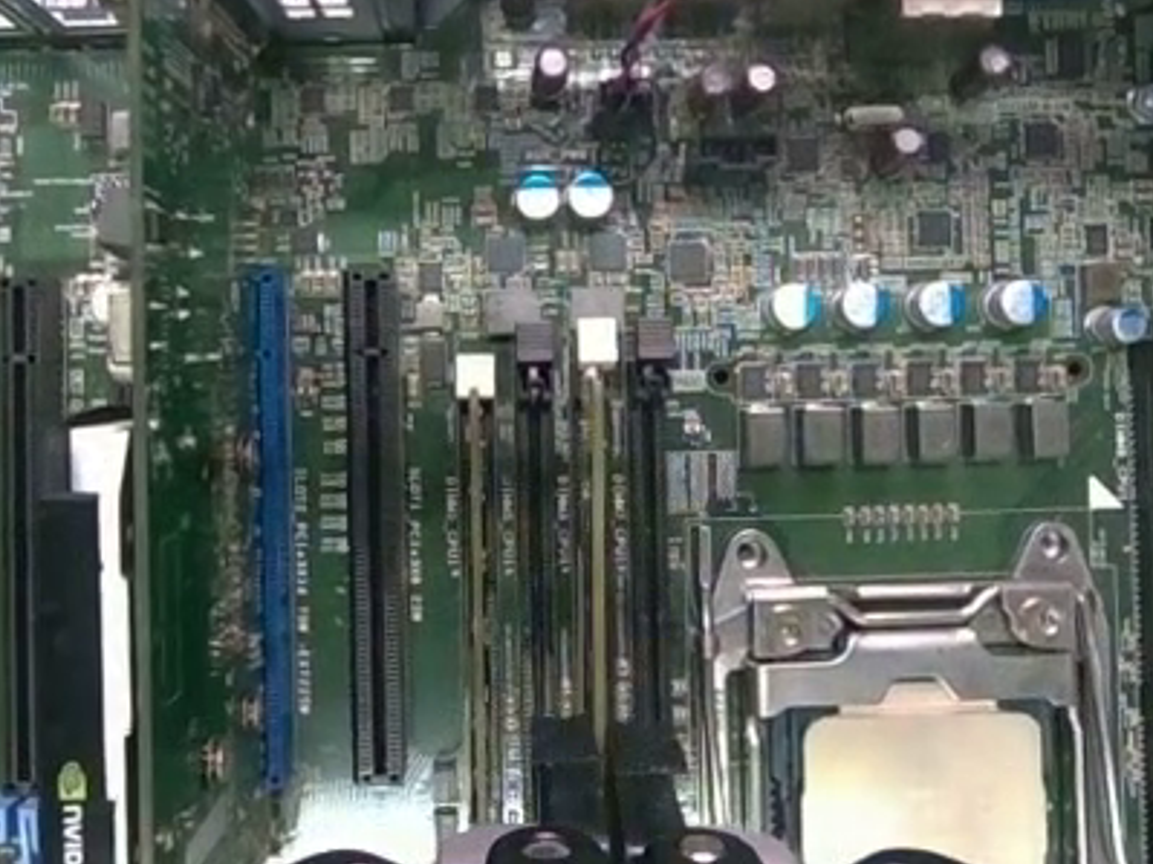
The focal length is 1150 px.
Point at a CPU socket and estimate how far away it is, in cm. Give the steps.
Position in the image: (917, 778)
Edges: (700, 729), (1119, 724)
Apparent span = √((1119 - 700)² + (729 - 724)²) = 419 px
Physical span ≈ 7.6 cm
Distance = focal length · physical span / apparent span = 1150 · 7.6 / 419 = 20.9 cm
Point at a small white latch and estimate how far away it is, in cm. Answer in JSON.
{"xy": [602, 342], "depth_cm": 19.1}
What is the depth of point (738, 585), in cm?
20.7
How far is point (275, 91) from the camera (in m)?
0.210
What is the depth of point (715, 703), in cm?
20.6
